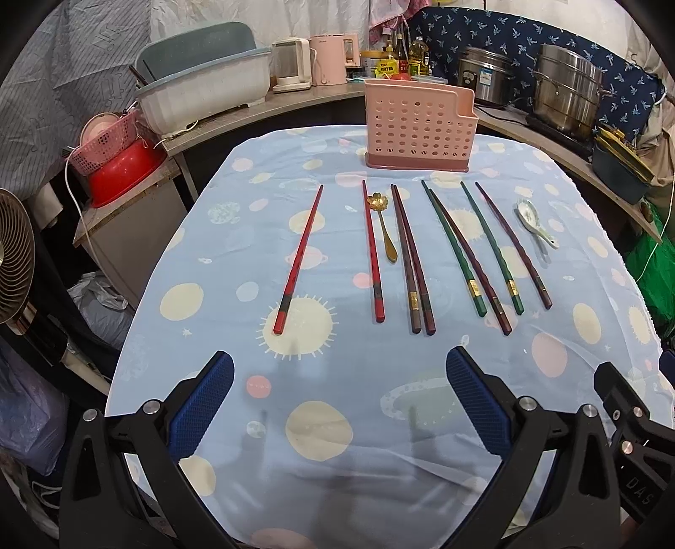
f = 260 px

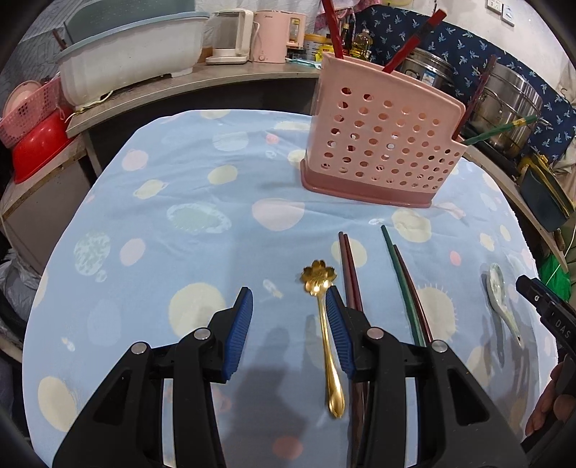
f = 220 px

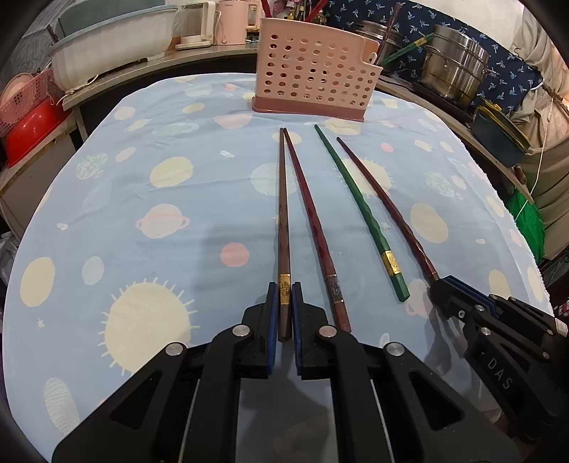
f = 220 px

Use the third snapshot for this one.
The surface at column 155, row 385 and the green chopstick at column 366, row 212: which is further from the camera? The green chopstick at column 366, row 212.
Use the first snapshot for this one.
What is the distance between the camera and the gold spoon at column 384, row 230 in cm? 30.3 centimetres.
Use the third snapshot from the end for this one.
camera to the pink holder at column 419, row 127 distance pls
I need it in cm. 34.2 centimetres.
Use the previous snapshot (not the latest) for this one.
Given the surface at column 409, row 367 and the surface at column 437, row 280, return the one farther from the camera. The surface at column 437, row 280.
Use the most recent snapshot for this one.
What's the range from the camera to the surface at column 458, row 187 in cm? 23.9 centimetres.
